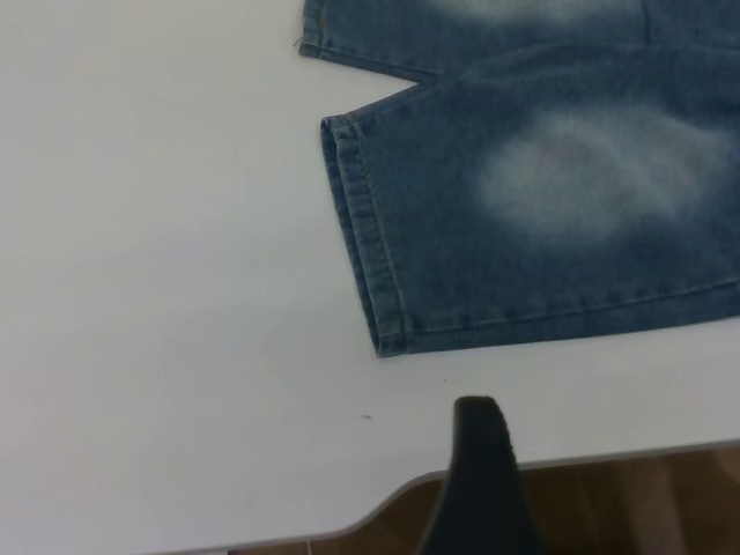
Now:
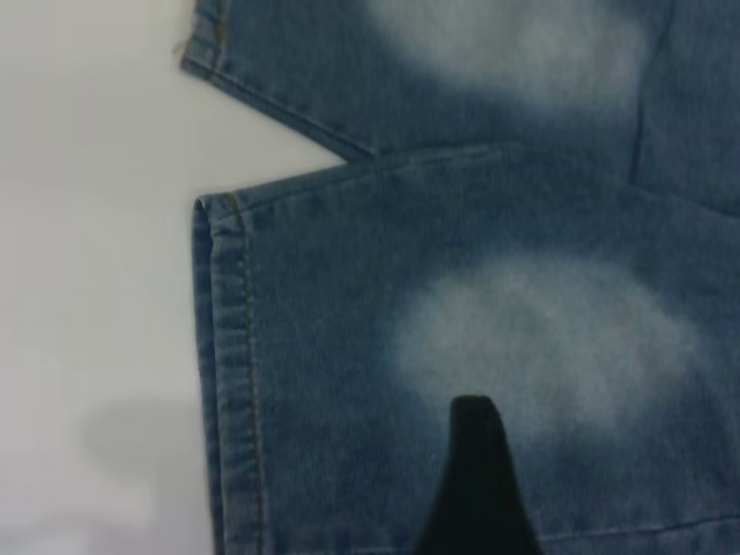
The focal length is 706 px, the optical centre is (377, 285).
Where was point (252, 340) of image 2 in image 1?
[374, 200]
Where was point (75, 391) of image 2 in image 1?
[266, 244]
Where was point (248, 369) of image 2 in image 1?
[374, 218]
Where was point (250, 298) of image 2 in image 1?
[368, 176]
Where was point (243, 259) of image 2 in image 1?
[359, 153]
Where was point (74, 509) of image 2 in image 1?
[276, 310]
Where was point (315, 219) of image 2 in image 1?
[401, 121]
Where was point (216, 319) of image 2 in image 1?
[346, 191]
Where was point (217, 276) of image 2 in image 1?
[343, 165]
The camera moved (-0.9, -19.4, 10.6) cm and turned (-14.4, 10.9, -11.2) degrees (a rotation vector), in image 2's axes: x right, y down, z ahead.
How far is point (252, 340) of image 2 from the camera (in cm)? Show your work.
In image 1: (374, 200)
Lens distortion: small
Without the rotation = (374, 200) rotated by (14.4, -10.9, 11.2) degrees = (270, -5)
Parallax in y = -5 - 340 = -345 px
Pixels from centre = -5 - 285 = -290 px
Depth = (focal length * move down - pixels from centre * move ahead) / parallax = (706 * (-19.4) - (-290) * 10.6) / (-345) = (-13696.4 - (-3074)) / (-345) = -10622.4 / (-345) = 30.8 cm
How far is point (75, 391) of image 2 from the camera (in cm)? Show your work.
In image 1: (266, 244)
Lens distortion: small
Without the rotation = (266, 244) rotated by (14.4, -10.9, 11.2) degrees = (142, 15)
Parallax in y = 15 - 391 = -376 px
Pixels from centre = 15 - 285 = -270 px
Depth = (focal length * move down - pixels from centre * move ahead) / parallax = (706 * (-19.4) - (-270) * 10.6) / (-376) = (-13696.4 - (-2862)) / (-376) = -10834.4 / (-376) = 28.8 cm
